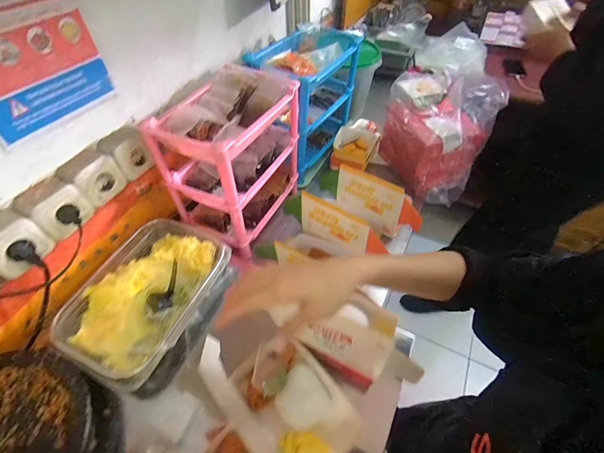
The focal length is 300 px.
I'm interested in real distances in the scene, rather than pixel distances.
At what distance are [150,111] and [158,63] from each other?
4.31 inches

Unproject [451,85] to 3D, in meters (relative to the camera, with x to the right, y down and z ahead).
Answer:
(0.422, -0.397, 0.843)

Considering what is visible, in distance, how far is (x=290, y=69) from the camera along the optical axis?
709mm

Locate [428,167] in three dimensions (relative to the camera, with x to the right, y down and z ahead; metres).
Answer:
(0.358, -0.168, 0.848)

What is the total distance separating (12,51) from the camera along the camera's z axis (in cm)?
41.9

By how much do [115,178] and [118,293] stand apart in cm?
21.4

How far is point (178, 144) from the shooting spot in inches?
21.88

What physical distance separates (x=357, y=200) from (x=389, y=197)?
0.106 m

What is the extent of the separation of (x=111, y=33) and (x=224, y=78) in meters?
0.221

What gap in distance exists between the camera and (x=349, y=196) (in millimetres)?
791

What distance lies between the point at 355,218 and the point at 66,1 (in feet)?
1.970

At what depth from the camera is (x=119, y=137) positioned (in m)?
0.590

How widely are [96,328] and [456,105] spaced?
3.390 feet

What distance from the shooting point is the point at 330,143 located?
962mm

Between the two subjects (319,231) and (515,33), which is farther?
(515,33)

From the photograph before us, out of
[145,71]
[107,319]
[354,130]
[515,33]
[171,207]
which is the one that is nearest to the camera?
[107,319]

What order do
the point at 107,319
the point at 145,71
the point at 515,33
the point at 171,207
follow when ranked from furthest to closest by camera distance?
1. the point at 515,33
2. the point at 171,207
3. the point at 145,71
4. the point at 107,319

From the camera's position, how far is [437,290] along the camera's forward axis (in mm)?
369

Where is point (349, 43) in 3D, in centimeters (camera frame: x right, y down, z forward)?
(13.4, -51.3, 84.1)

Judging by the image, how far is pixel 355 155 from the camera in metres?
0.916

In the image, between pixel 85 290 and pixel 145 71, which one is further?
pixel 145 71

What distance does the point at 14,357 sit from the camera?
0.494 metres

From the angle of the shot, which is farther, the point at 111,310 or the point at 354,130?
the point at 354,130
